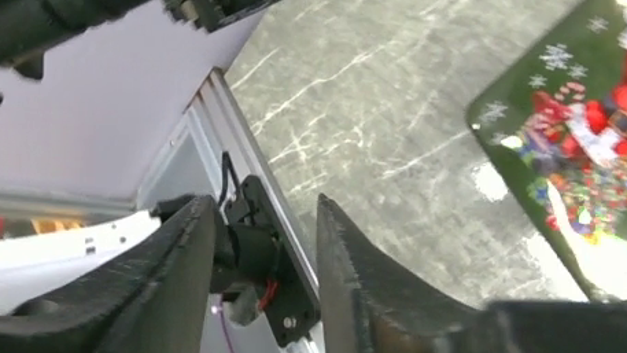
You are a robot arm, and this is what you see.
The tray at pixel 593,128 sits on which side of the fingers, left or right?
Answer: right
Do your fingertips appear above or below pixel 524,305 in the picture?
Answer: above
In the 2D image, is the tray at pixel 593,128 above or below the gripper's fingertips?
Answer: above
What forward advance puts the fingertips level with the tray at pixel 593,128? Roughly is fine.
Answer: approx. 5 inches
